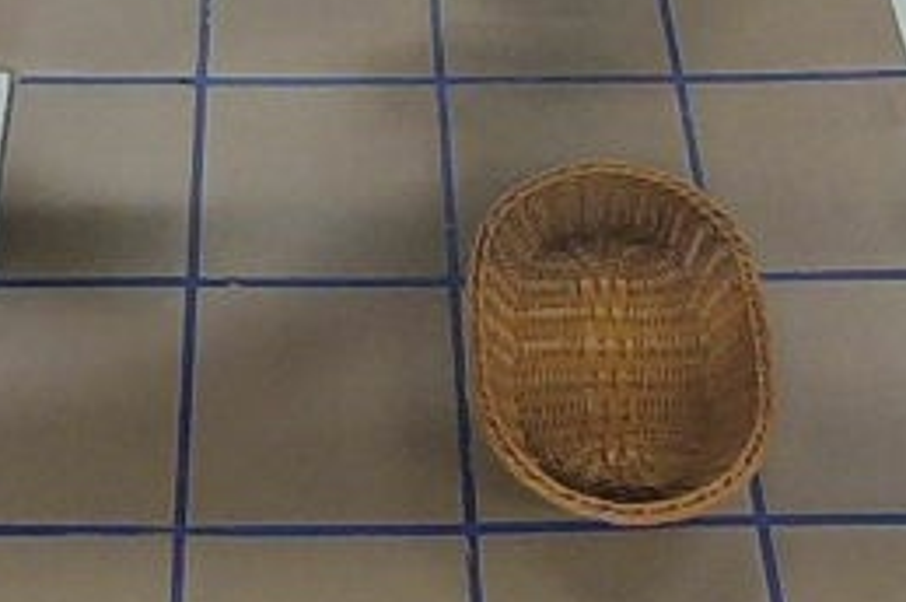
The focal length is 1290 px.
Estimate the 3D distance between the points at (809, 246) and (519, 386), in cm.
32.4
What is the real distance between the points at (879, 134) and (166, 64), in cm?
70.8
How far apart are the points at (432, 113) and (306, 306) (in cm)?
25.4
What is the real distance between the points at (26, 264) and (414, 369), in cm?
37.2
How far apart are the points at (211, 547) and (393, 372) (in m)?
0.222
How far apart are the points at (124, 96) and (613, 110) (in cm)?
48.7
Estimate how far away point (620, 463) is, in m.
1.072
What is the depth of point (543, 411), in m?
1.096
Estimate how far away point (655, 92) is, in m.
1.284
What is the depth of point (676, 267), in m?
1.161
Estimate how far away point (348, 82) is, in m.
1.297
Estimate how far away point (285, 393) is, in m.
1.126
